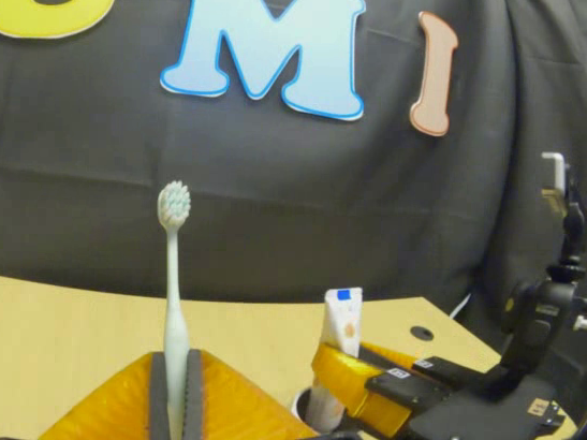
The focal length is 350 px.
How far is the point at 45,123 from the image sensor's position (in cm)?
46.6

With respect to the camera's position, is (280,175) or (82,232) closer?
(82,232)

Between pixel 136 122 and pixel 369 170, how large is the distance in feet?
1.605

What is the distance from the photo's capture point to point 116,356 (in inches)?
14.92

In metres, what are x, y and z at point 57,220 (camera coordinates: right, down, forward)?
(-0.429, 0.007, 0.523)

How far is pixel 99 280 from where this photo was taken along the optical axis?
1.936 feet

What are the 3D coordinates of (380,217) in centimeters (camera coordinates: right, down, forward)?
(20.3, -0.4, 77.6)

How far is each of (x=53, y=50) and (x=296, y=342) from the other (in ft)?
2.392

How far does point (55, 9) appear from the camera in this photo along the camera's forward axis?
41.0 centimetres

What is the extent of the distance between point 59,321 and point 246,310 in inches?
12.78

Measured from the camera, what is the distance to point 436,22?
66.5 centimetres

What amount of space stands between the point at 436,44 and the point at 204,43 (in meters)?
0.550

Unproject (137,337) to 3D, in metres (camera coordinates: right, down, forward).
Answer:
(-0.211, 0.200, 0.435)

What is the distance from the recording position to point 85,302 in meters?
0.466

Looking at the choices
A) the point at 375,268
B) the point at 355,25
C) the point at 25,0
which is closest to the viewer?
the point at 25,0

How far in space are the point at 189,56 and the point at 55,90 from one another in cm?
26.1

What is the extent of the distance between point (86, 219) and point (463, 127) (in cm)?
90.2

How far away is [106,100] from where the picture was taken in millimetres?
507

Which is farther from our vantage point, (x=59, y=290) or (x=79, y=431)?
(x=59, y=290)

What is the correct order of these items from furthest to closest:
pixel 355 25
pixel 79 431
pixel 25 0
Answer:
pixel 355 25, pixel 25 0, pixel 79 431

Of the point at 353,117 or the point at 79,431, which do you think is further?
the point at 353,117

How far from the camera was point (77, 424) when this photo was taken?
0.069 metres

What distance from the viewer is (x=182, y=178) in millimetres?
602
